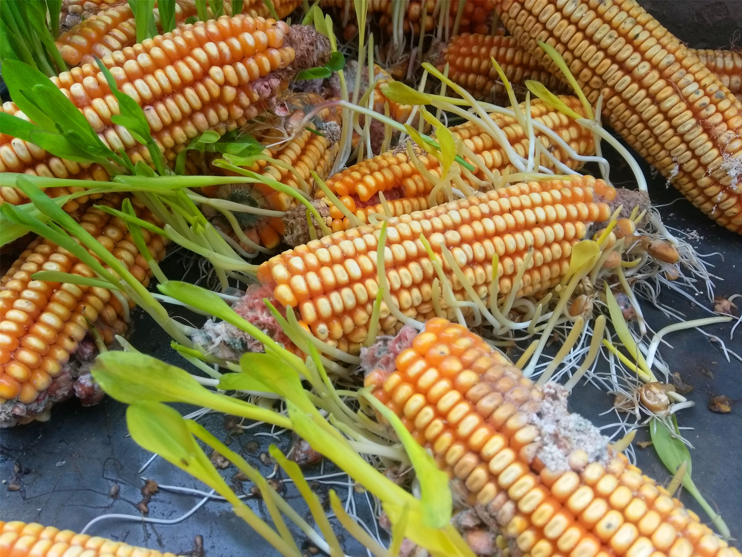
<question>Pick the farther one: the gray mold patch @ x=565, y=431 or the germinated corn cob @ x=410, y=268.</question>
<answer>germinated corn cob</answer>
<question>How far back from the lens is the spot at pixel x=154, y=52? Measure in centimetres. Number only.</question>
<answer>31.6</answer>
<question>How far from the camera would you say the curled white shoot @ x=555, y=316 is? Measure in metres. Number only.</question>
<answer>0.327</answer>
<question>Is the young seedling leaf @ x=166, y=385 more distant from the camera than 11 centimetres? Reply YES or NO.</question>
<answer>YES.</answer>
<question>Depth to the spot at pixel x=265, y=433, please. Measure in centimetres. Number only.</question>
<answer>31.2</answer>
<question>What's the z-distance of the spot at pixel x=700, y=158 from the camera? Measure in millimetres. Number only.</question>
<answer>378</answer>
